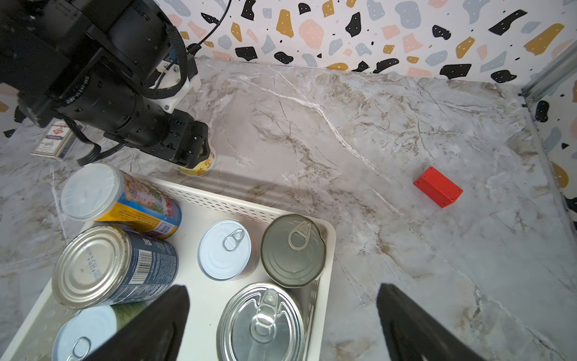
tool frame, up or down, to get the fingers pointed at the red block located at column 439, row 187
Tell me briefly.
Move down.
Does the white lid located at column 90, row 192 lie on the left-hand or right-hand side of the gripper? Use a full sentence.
Relative to my fingers, the white lid located at column 90, row 192 is on my left.
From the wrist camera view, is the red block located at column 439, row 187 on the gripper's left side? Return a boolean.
false
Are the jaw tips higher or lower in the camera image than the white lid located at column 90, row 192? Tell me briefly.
The jaw tips are lower in the camera image.
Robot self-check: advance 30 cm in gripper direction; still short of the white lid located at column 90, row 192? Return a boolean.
false
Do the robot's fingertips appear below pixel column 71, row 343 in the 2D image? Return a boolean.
False.
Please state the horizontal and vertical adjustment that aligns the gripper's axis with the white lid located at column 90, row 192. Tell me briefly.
It's 22.2 cm left and 2.8 cm down.
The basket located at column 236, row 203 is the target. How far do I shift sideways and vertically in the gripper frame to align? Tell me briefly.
You'd move 6.8 cm left and 6.7 cm down.
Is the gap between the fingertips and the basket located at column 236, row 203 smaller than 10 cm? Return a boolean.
false
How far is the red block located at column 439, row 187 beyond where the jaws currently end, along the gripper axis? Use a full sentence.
Only counting the approach direction, the red block located at column 439, row 187 is forward of the fingertip plane by 22.8 cm.
